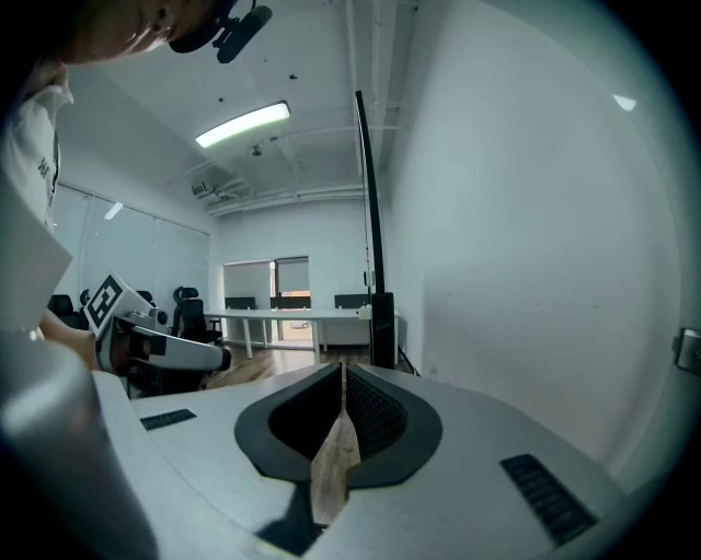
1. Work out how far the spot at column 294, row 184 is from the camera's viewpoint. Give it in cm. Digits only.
296.4
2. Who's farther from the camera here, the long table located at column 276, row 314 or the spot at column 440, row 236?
long table located at column 276, row 314
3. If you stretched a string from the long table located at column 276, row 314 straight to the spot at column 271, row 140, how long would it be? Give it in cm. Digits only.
250.8
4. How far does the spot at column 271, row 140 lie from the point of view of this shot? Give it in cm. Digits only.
160.9
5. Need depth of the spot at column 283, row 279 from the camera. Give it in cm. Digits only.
295.5
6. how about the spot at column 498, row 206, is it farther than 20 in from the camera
yes
